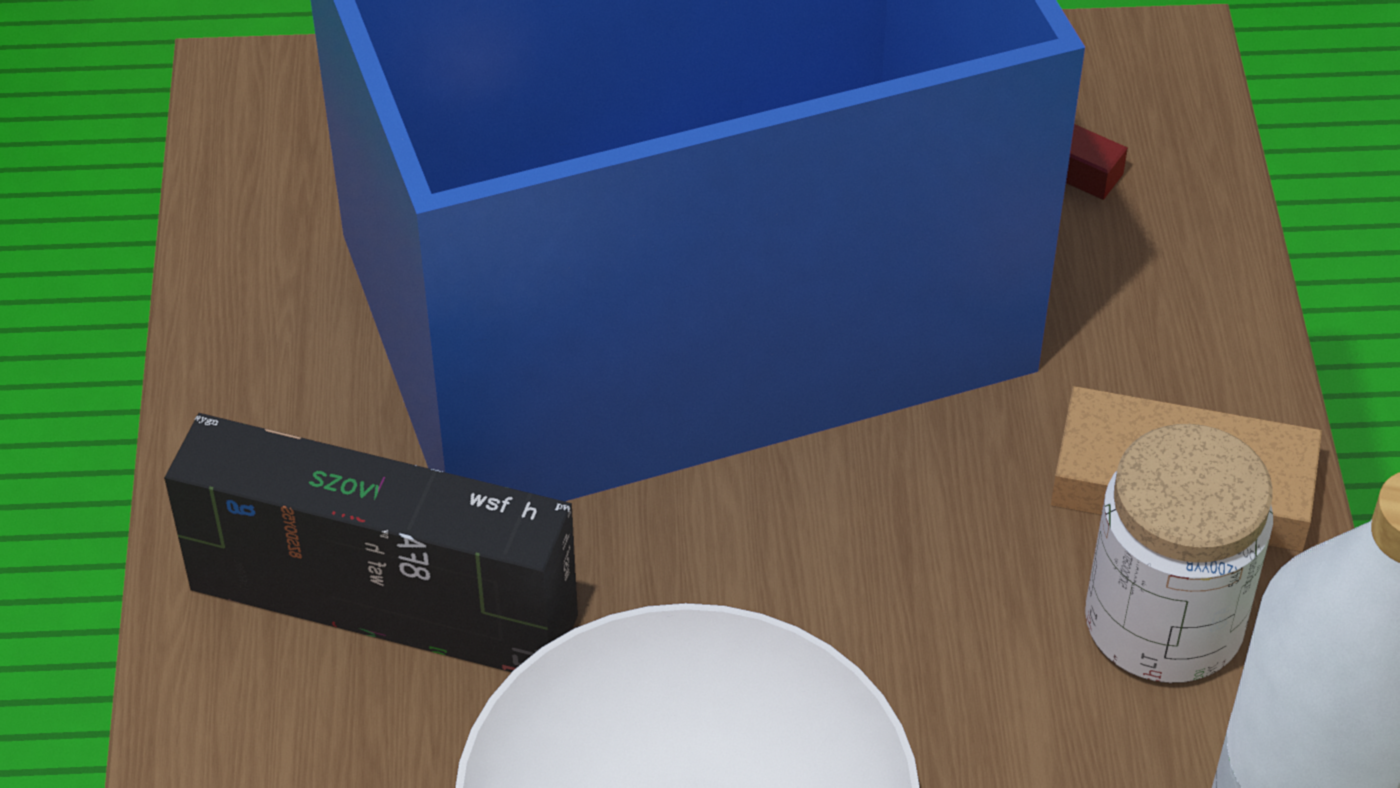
> I'd like the distance from the camera to the jar @ [1179, 552]. In feet, please.
Its depth is about 4.0 ft.
> 5.4 ft: is the box @ [372, 543] farther than that from the camera? (yes/no)
No.
> Tell me if the surface at [485, 105] is farther away than the surface at [971, 65]. (yes/no)
Yes.
> How far away does the surface at [247, 463] sit from the point where this was shot? In feet, please.
4.2 ft from the camera.
